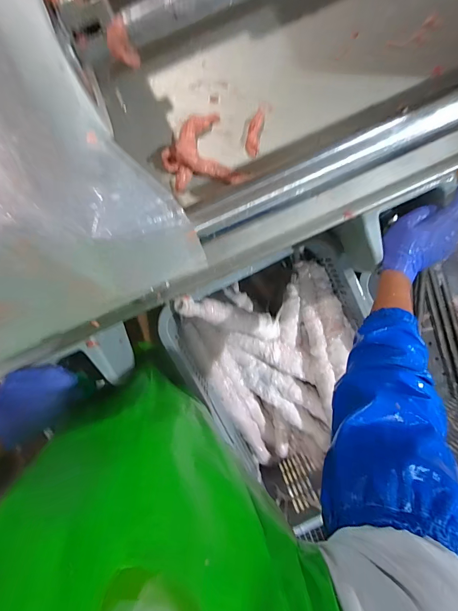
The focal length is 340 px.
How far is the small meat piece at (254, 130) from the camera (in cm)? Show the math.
Endpoints: (259, 107), (250, 158)
True span ≈ 6.6 cm
Apparent span = √((259 − 250)² + (158 − 107)²) = 52 px
Distance from the camera = focal length × true span ÷ apparent span = 340 × 6.6 ÷ 52 = 43.2 cm
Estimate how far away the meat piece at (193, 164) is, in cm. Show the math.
Endpoints: (194, 115), (229, 184)
True span ≈ 9.8 cm
Apparent span = √((229 − 194)² + (184 − 115)²) = 77 px
Distance from the camera = focal length × true span ÷ apparent span = 340 × 9.8 ÷ 77 = 43.3 cm
